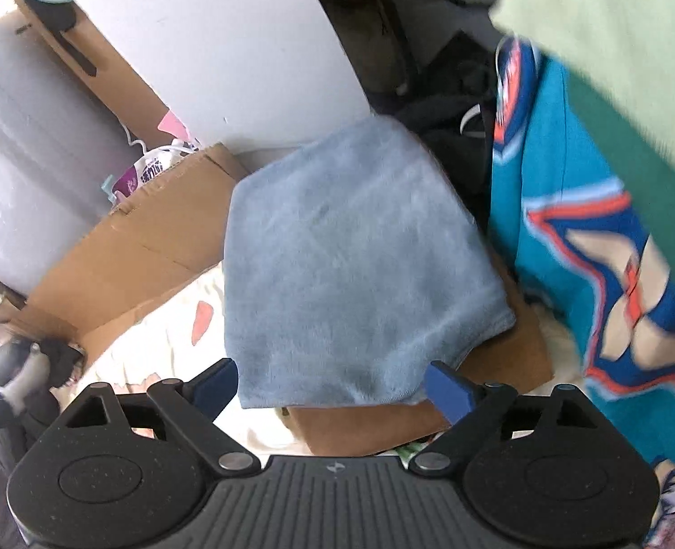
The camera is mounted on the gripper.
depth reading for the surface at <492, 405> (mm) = 75
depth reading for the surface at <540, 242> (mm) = 215
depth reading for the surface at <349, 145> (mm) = 354
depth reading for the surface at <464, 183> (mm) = 372
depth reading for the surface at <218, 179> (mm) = 425
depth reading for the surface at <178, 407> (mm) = 72
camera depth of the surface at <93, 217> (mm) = 548
